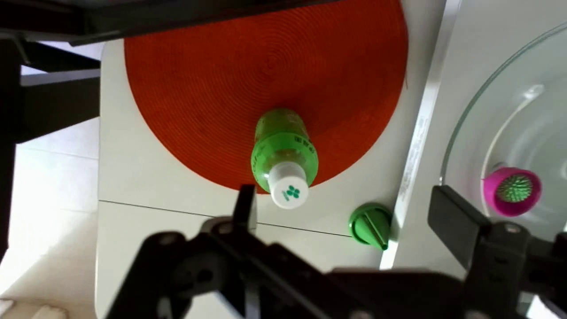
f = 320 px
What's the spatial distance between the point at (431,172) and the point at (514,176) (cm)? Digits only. 9
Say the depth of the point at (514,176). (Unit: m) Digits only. 0.38
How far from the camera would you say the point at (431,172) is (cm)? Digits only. 43
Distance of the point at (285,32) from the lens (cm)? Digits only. 42
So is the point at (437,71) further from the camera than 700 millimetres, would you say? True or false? false
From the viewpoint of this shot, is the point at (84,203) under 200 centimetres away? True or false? true
